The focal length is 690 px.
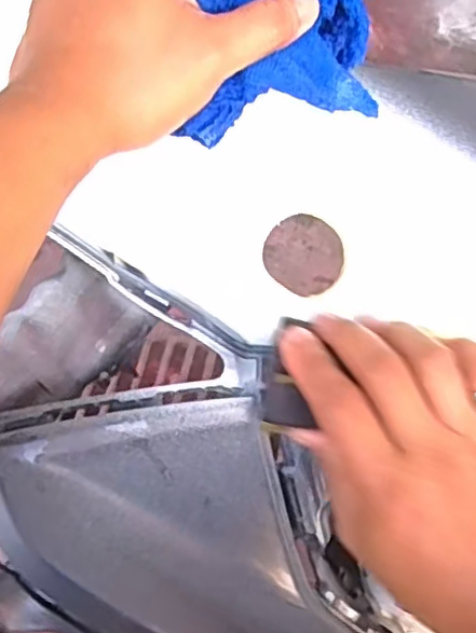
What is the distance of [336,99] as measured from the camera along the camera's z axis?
340 millimetres

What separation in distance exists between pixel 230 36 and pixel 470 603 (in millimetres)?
276

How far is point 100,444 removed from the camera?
0.35m

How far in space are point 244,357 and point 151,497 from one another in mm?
87

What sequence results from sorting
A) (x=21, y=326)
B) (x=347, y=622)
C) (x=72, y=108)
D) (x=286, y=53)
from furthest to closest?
(x=347, y=622)
(x=21, y=326)
(x=286, y=53)
(x=72, y=108)

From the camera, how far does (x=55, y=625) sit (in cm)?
34.3

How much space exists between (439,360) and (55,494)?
0.642 feet

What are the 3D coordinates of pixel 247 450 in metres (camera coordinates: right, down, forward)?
(0.005, 0.072, 0.374)

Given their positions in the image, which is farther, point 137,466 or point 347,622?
point 347,622

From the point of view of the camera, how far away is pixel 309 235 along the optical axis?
361 millimetres

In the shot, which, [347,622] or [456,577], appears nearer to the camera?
[456,577]

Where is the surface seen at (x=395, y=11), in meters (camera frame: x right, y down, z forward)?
(0.488, -0.946, 2.065)

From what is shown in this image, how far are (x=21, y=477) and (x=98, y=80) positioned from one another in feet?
0.61

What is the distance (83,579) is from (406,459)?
168 mm

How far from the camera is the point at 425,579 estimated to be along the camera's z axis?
1.013 ft

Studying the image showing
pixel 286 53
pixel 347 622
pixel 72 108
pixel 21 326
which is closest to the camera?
pixel 72 108

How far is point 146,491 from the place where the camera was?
0.36 metres

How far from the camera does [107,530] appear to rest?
0.35 meters

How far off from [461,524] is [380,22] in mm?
1980

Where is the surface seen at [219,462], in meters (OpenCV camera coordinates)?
(-0.010, 0.078, 0.371)

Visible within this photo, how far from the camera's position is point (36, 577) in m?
0.34

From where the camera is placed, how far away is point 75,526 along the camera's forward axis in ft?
1.13
